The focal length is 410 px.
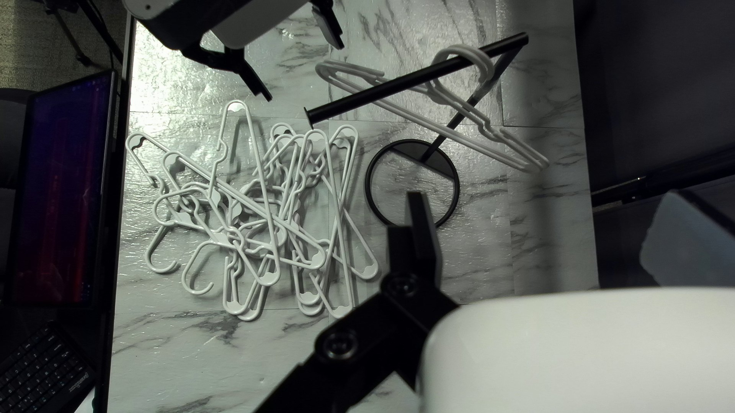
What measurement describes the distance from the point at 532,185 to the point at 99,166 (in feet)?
2.296

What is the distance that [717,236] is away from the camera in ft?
0.384

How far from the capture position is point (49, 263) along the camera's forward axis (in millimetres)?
604

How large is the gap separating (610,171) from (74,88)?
0.990m

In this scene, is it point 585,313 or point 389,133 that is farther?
point 389,133

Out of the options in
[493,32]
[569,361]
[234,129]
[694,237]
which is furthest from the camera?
[493,32]

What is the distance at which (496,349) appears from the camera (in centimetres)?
6.8

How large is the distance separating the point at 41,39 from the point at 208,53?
1404 millimetres

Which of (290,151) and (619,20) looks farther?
(619,20)

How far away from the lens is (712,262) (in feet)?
0.390

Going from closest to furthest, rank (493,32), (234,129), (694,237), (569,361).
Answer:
(569,361)
(694,237)
(234,129)
(493,32)

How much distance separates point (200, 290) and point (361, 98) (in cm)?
42.8

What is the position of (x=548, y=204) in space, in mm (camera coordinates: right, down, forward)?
(314, -11, 711)

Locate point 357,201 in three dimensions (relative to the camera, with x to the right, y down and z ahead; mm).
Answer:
(-18, -15, 665)

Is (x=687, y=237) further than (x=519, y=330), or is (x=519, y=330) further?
(x=687, y=237)

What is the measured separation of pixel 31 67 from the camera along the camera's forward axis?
1.316 m

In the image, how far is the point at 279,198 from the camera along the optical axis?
64.3 cm

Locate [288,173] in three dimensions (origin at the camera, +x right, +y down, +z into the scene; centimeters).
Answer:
(-12.8, -5.9, 64.5)

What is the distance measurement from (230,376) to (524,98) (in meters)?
0.673

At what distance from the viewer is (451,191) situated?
27.18 inches

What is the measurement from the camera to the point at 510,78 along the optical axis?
0.739 metres

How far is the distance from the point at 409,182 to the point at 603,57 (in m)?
0.523

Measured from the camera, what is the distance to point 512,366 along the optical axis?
66mm
